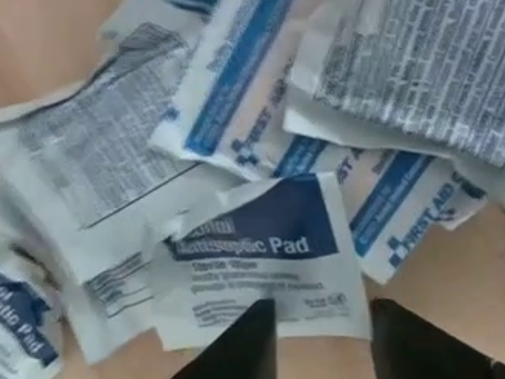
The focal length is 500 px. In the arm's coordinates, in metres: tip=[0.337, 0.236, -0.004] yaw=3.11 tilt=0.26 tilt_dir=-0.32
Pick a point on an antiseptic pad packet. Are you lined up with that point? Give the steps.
Antiseptic pad packet: pixel (259, 267)
Going straight down, the gripper lands at: (338, 327)
Error right in the image ≈ -0.015 m
Error up in the image ≈ 0.017 m
Image right, in the arm's axes = (cos(yaw), sin(yaw)) = (cos(3.11), sin(3.11)) = (-1.000, 0.032)
Image up, in the arm's axes = (-sin(yaw), cos(yaw)) = (-0.032, -1.000)
Move = error right × image right + error up × image up = -0.015 × (-1.000, 0.032) + 0.017 × (-0.032, -1.000) = (0.014, -0.017) m
Target = tip + move = (0.337, 0.236) + (0.014, -0.017) = (0.351, 0.219) m
Distance to move = √(0.014² + (-0.017)²) = 0.022 m
Lined up (within 0.02 m)? 0.022 ≥ 0.02, so no
